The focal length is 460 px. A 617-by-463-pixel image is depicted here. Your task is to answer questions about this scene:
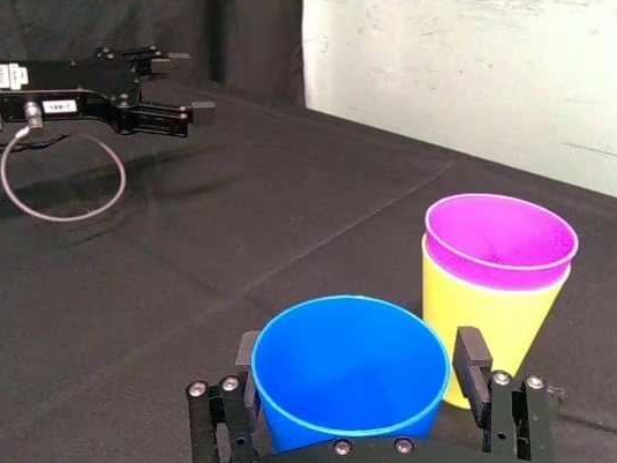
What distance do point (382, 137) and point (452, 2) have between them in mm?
339

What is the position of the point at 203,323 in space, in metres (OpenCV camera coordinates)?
(-0.064, 0.057, 0.282)

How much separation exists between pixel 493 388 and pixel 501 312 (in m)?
0.037

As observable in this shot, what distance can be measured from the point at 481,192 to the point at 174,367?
0.321m

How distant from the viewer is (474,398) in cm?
15.4

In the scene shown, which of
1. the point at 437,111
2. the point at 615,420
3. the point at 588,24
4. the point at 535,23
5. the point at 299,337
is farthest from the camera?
the point at 437,111

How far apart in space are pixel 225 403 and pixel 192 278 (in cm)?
18.0

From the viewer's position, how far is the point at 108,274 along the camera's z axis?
12.96 inches

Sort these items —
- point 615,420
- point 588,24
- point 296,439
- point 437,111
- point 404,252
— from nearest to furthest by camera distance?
point 296,439, point 615,420, point 404,252, point 588,24, point 437,111

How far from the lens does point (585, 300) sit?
0.290 m

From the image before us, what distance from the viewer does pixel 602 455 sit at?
0.197 metres

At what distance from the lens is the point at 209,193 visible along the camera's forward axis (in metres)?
0.439

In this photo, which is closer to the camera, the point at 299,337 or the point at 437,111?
the point at 299,337

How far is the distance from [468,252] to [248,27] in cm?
79.1

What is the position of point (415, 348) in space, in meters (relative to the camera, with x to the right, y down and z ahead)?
(0.042, 0.045, 0.174)

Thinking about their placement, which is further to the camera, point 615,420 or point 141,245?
point 141,245

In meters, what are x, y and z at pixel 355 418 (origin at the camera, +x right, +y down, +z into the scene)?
(0.021, 0.083, 0.199)

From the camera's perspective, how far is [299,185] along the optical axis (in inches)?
17.77

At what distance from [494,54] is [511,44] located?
1.23 inches

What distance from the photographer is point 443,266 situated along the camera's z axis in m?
0.185

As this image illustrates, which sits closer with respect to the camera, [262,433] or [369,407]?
[369,407]

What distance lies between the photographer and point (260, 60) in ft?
2.970

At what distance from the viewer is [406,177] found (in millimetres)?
463
